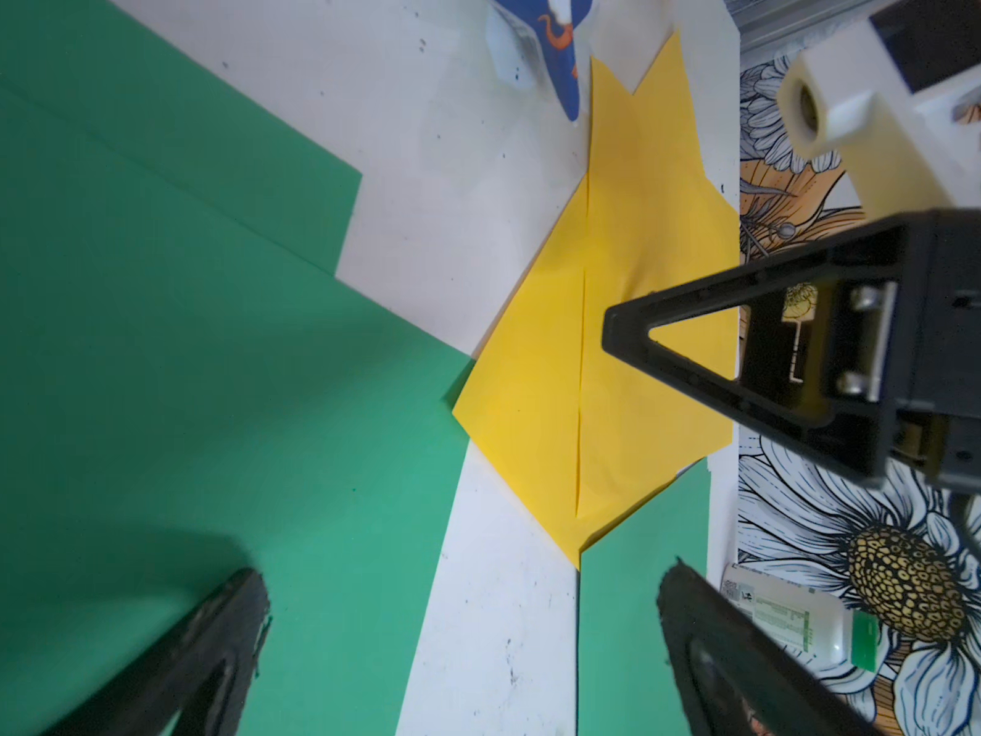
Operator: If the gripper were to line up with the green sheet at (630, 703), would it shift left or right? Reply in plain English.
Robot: Relative to my fingers, the green sheet at (630, 703) is on my right.
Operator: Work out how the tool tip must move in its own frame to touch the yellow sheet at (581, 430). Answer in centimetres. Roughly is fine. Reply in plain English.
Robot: Measured from the fingertips in gripper coordinates, the yellow sheet at (581, 430) lies 5 centimetres to the right, 3 centimetres down and 10 centimetres forward.
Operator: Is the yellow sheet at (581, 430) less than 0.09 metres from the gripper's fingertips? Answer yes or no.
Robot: no
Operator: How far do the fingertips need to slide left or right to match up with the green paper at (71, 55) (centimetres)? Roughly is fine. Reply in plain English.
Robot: The lateral move that lines the hand up with the green paper at (71, 55) is 7 centimetres to the left.
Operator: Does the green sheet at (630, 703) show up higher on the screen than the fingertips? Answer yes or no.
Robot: No.
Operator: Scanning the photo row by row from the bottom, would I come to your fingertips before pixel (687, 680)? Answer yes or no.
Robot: No.
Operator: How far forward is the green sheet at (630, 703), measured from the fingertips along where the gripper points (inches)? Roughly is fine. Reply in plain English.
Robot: The gripper's remaining advance to be level with the green sheet at (630, 703) is 3 inches.
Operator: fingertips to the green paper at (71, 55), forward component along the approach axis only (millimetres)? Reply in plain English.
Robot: Measured along the approach axis, the fingertips are short of the green paper at (71, 55) by 26 millimetres.
